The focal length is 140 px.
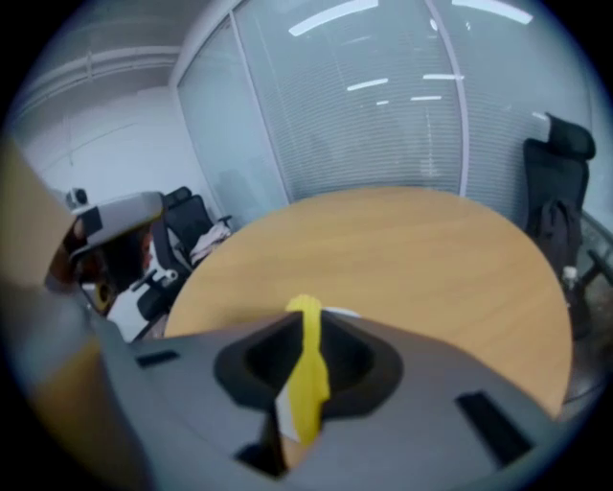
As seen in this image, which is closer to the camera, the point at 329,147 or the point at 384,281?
the point at 384,281

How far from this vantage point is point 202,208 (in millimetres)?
1436

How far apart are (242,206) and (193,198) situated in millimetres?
664

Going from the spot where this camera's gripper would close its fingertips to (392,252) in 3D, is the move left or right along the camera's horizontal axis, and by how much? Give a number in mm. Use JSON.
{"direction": "right", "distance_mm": 172}

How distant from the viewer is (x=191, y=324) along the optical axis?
0.220 m

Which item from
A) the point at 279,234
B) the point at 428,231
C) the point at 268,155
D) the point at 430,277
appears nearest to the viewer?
the point at 430,277

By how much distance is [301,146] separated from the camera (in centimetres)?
76.0

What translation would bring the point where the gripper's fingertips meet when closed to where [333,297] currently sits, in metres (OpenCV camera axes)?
(0.046, 0.034, 0.110)

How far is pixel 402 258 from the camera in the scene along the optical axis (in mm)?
243

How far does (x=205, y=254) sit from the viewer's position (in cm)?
121.3

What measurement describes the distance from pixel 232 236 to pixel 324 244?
443 mm

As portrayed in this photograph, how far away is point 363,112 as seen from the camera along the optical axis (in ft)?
1.704

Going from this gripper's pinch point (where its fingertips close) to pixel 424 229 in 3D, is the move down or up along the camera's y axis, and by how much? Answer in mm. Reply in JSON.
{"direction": "up", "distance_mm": 82}

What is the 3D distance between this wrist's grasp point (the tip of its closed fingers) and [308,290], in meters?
0.140

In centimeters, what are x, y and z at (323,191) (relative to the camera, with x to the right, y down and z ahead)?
(8.8, -31.7, 87.1)

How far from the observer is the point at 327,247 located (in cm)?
33.8

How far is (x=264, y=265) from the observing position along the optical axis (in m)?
0.342

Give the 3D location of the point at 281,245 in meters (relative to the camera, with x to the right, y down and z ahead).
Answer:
(-0.080, 0.009, 0.408)

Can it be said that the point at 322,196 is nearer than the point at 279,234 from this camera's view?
No

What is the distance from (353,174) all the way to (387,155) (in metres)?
0.197

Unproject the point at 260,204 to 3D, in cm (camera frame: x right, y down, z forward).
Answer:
(-43.4, -33.0, 121.8)

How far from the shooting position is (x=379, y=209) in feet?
1.448

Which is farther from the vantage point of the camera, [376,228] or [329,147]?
[329,147]

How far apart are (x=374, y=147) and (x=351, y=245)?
1.931 ft

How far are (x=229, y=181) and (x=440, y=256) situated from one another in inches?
61.58

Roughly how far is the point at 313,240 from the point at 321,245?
0.113 feet

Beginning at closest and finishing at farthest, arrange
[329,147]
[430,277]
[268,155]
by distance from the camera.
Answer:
[430,277]
[329,147]
[268,155]
